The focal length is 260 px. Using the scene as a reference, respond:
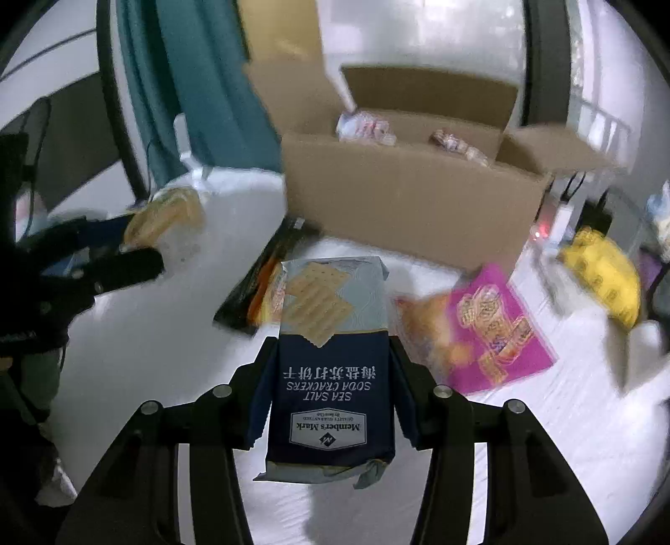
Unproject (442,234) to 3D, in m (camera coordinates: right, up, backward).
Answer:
(0.106, 0.038, -0.231)

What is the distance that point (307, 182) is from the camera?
26.1 centimetres

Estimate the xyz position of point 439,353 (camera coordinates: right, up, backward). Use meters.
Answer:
(0.075, -0.055, -0.164)

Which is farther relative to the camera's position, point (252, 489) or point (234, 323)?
point (234, 323)

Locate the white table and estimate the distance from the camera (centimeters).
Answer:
[167,356], 20.4 centimeters

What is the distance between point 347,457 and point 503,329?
0.540 feet

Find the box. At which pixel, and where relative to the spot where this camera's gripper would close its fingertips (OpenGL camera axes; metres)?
(411, 193), offset (0.070, 0.110, -0.090)

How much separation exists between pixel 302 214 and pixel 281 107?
0.131 metres

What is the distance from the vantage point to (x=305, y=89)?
0.290m

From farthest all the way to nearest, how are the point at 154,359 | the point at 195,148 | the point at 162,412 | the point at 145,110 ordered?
the point at 195,148
the point at 145,110
the point at 154,359
the point at 162,412

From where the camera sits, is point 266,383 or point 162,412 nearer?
point 162,412

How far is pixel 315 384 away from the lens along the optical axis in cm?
9.6

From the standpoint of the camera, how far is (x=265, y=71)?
0.763 feet

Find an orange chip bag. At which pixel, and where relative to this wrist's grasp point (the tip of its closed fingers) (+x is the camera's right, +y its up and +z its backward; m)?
[268, 293], offset (-0.055, 0.020, -0.086)

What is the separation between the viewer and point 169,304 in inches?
9.93

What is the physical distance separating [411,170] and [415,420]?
0.197 meters

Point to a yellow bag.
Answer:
(602, 268)

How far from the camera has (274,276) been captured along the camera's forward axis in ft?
0.739

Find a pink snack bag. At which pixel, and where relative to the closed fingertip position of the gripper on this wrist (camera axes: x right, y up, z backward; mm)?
(482, 326), offset (116, -4, -46)

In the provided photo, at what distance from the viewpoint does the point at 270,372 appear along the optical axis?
0.095 metres

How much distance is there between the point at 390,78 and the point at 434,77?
6.6 cm

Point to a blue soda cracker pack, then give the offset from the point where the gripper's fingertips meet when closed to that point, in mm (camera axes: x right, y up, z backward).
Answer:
[330, 356], offset (-2, 2, 25)

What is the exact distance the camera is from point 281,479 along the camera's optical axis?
0.239ft
